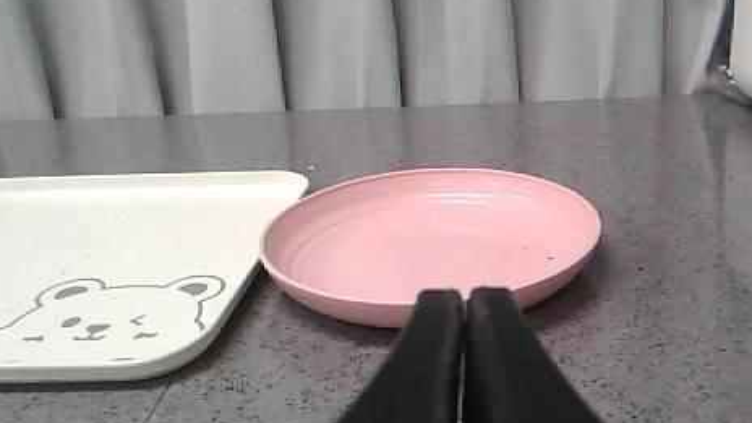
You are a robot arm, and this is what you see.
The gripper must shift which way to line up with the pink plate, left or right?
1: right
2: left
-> 2
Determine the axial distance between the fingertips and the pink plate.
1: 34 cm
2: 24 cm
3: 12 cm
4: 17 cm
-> 1
